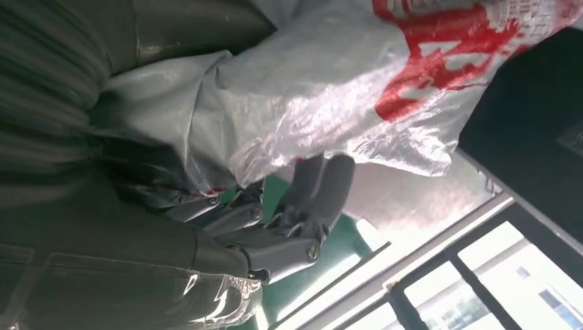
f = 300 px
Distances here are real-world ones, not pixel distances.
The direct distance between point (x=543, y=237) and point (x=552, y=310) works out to 1.9 feet.
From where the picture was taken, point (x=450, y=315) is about 8.6 feet away.
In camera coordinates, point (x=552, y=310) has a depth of 7.5 feet.
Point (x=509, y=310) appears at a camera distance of 7.9 feet.
